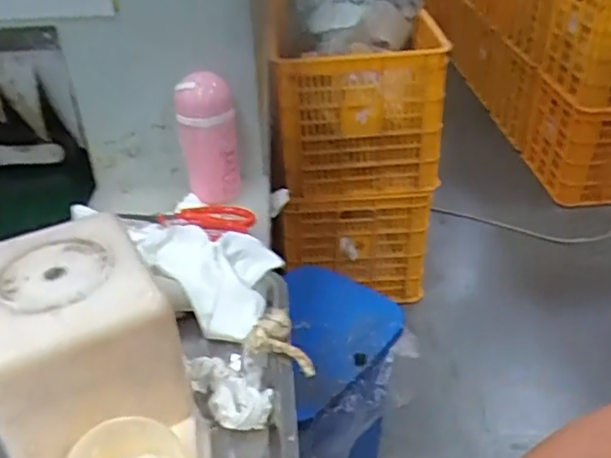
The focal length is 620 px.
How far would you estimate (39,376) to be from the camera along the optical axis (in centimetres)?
39.6

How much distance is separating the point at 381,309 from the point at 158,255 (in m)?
0.596

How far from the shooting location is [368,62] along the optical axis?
1333mm

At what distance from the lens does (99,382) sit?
417mm

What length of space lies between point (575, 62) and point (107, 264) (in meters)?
1.841

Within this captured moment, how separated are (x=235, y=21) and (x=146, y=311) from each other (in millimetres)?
440

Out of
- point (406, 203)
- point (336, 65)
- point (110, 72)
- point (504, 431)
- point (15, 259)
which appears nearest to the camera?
point (15, 259)

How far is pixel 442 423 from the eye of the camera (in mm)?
1407

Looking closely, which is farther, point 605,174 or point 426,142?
point 605,174

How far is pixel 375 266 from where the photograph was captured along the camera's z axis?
5.918 ft

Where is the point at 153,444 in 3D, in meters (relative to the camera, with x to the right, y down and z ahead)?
(-0.109, 0.154, 0.443)

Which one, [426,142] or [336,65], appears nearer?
[336,65]

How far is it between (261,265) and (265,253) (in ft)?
0.047

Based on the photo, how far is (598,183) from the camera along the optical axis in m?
2.100

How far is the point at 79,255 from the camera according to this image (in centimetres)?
46.7

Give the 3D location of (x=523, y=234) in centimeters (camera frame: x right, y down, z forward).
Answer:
(76.8, 2.0, 217.7)

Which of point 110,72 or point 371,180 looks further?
point 371,180

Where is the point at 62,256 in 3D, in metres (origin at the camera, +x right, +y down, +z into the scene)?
(-0.183, 0.021, 0.467)

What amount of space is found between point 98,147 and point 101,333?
0.536 meters

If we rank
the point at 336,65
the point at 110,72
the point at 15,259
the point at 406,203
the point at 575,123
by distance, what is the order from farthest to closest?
the point at 575,123 > the point at 406,203 > the point at 336,65 > the point at 110,72 > the point at 15,259

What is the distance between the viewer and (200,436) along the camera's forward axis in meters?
0.495

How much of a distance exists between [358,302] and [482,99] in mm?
1603

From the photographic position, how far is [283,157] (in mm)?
1586
